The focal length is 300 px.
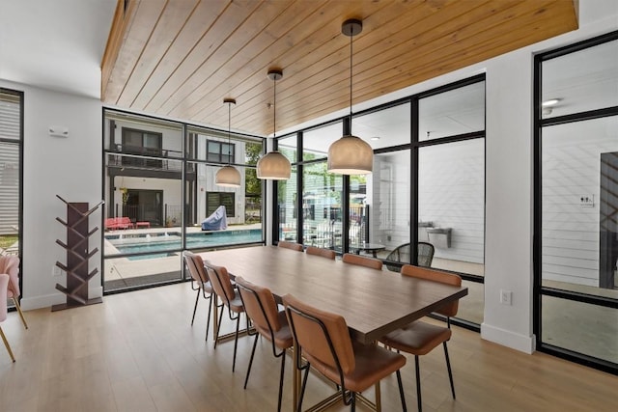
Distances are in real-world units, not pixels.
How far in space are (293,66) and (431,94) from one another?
176 centimetres

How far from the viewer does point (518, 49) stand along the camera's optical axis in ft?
8.93

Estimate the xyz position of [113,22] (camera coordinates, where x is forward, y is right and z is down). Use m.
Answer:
(2.67, -1.76, -1.65)

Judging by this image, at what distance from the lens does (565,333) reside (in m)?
2.74

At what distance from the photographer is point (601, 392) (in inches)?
86.4

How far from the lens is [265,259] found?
330 cm

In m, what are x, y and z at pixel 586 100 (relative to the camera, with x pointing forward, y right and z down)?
(2.61, 2.44, -0.92)

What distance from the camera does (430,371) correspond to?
2.47 metres

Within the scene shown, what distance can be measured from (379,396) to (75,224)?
4.20 metres

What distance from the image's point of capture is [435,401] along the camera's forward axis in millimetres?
2100

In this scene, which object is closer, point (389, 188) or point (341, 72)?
point (341, 72)

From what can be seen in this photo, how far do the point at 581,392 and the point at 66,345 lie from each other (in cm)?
444

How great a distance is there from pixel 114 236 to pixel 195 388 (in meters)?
3.31

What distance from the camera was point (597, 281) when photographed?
2578 millimetres

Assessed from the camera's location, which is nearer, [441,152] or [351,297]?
[351,297]

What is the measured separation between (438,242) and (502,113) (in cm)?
155

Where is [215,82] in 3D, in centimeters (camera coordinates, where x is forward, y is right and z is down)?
(335, -105, -139)

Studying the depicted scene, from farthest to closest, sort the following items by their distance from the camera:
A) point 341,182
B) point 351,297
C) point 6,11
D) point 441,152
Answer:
point 341,182 > point 441,152 > point 6,11 > point 351,297

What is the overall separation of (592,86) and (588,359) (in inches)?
93.0

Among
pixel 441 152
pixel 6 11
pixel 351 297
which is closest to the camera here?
pixel 351 297

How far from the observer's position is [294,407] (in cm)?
191

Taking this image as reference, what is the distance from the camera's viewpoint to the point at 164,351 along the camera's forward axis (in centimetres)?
279
